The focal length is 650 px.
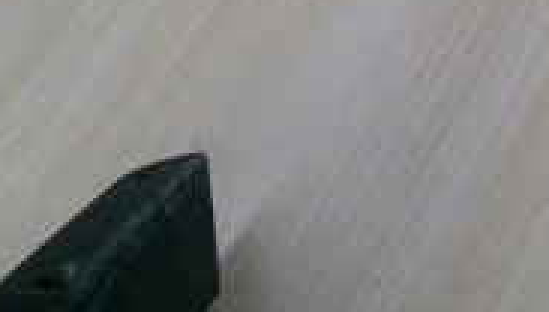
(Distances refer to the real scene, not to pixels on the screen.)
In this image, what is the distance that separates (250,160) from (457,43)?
0.044 meters

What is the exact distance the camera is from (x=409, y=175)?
0.358 feet

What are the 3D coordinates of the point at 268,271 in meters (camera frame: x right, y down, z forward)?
(-0.001, 0.018, 0.106)

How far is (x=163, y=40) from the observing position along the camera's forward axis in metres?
0.132

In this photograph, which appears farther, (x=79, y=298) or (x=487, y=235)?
(x=487, y=235)

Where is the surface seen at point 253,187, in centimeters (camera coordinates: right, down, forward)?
(-0.3, 0.5, 11.4)

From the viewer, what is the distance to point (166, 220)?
7.8 centimetres

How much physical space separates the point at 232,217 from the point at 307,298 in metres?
0.019

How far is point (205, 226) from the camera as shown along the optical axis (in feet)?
0.288

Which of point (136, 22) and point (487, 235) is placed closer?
point (487, 235)

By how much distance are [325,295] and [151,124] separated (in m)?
0.045

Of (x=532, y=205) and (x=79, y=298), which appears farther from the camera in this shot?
(x=532, y=205)

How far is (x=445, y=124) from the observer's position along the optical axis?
4.42 inches

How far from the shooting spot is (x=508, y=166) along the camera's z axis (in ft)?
0.348

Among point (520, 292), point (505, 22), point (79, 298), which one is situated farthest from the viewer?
point (505, 22)

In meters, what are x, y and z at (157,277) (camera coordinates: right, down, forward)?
(-0.012, 0.013, 0.076)

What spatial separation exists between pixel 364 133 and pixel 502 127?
24mm

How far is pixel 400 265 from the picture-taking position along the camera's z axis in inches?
4.02

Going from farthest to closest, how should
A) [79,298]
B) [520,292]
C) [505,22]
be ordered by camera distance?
[505,22] → [520,292] → [79,298]

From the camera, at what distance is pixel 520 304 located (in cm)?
9.5

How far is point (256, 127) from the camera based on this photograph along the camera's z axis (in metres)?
0.119

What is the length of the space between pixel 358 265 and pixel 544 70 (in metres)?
0.050
